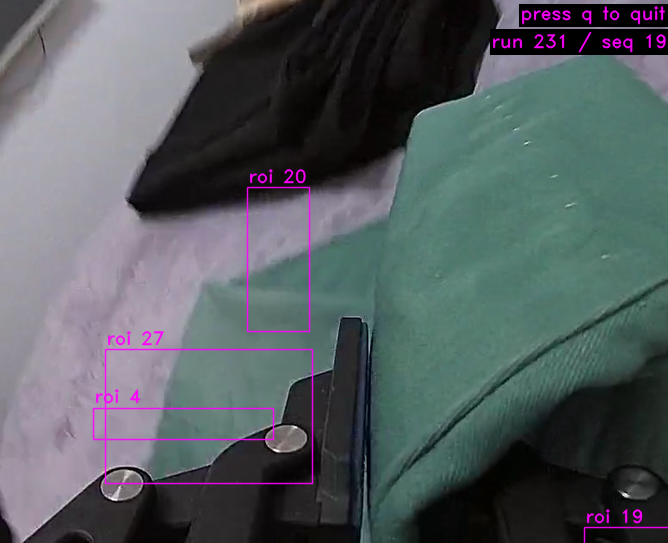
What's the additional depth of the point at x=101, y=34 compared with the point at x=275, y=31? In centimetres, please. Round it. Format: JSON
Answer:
{"estimate_cm": 77}
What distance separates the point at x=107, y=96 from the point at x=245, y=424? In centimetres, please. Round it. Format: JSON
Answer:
{"estimate_cm": 137}
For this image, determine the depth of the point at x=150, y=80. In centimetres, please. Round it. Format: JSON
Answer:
{"estimate_cm": 148}
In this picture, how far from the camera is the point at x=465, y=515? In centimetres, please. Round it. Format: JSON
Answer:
{"estimate_cm": 7}
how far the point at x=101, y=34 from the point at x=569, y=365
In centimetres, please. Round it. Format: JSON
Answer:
{"estimate_cm": 165}
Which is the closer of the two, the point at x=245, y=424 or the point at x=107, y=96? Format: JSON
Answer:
{"estimate": "point at x=245, y=424"}
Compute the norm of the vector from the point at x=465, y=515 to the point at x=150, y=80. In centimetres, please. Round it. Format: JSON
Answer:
{"estimate_cm": 164}
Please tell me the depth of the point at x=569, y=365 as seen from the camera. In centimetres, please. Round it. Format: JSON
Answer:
{"estimate_cm": 7}
